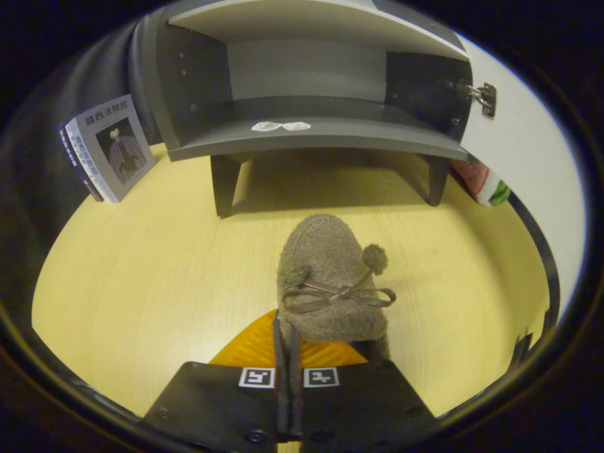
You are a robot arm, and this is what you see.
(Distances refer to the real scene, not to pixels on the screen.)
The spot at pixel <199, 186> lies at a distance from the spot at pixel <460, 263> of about 17.2 inches.
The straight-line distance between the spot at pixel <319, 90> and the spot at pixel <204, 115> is 12.1 inches.
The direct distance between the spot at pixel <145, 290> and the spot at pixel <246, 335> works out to 7.4 inches.
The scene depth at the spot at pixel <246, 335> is 4.1 inches.
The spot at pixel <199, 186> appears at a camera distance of 12.8 inches.
